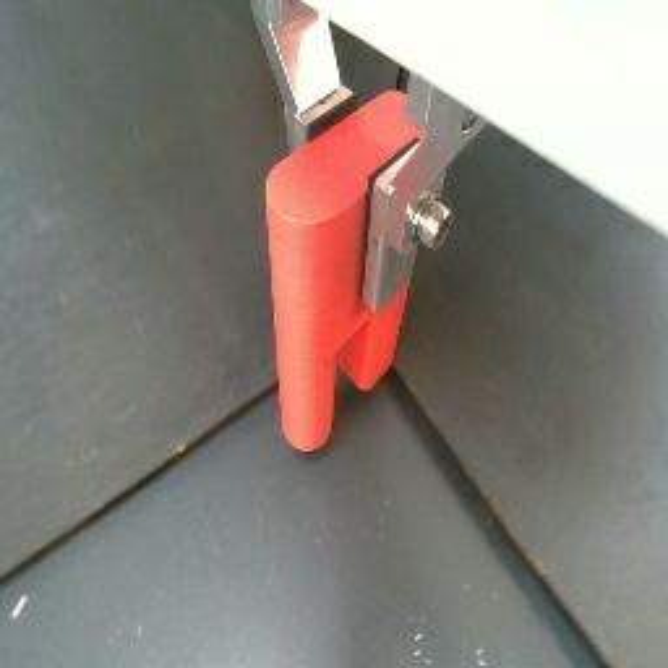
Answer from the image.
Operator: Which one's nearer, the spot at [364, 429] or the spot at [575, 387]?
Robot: The spot at [575, 387], by the look of it.
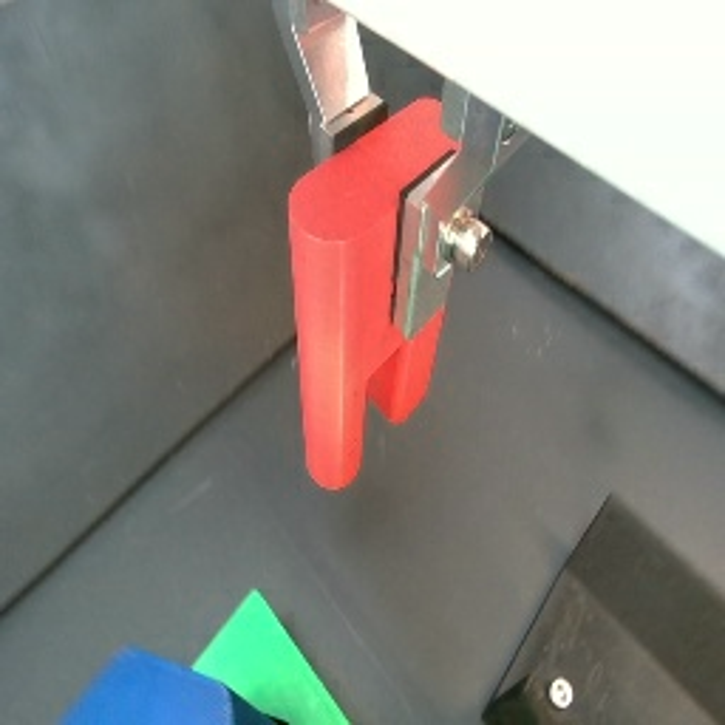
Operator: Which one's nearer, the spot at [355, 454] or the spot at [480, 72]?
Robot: The spot at [480, 72], by the look of it.
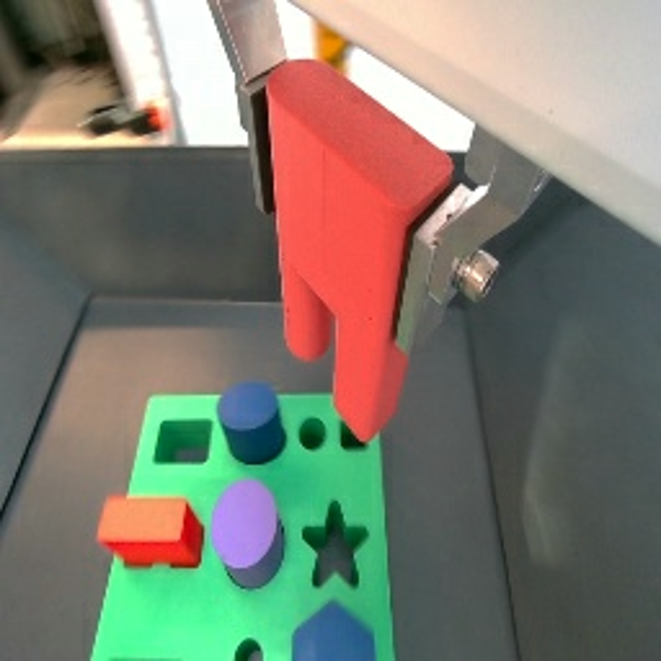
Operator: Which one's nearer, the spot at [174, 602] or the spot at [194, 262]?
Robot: The spot at [174, 602], by the look of it.
